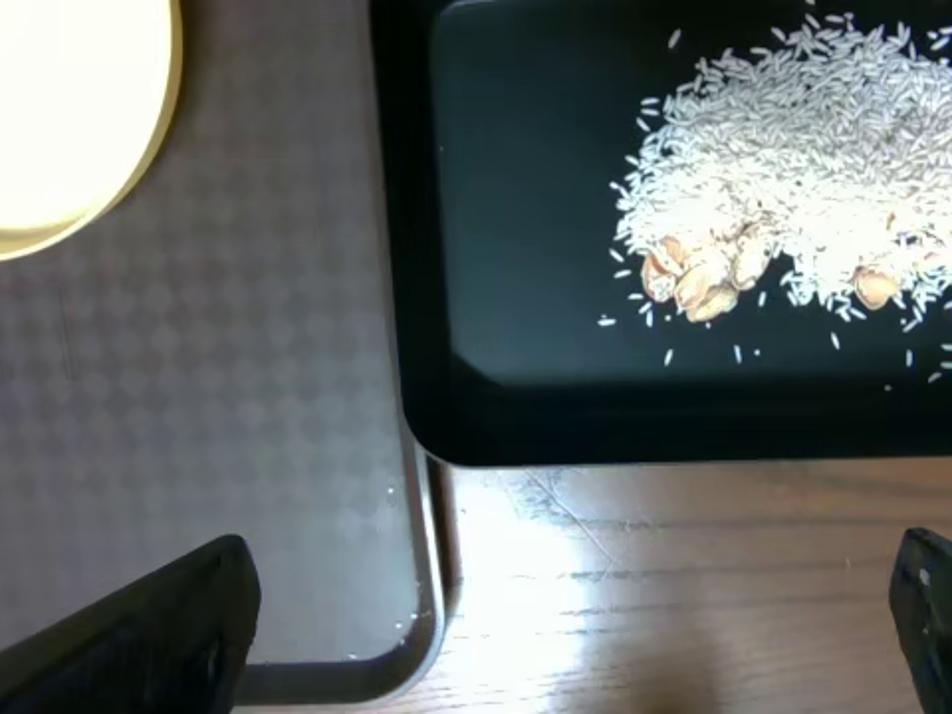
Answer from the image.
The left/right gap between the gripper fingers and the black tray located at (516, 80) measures 1.9 cm to the left.
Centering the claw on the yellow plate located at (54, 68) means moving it 20.9 cm to the left and 6.9 cm up.
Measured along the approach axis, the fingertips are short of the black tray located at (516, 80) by 20.2 cm.
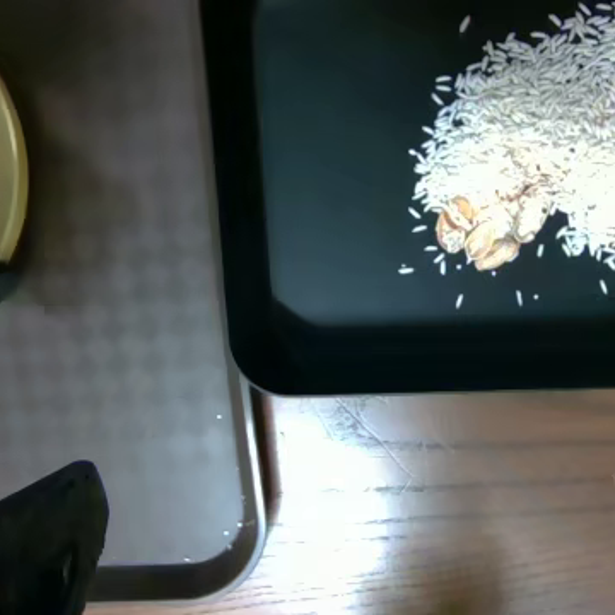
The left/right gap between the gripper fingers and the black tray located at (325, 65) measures 2.0 cm to the left.
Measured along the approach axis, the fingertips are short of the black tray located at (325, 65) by 20.0 cm.
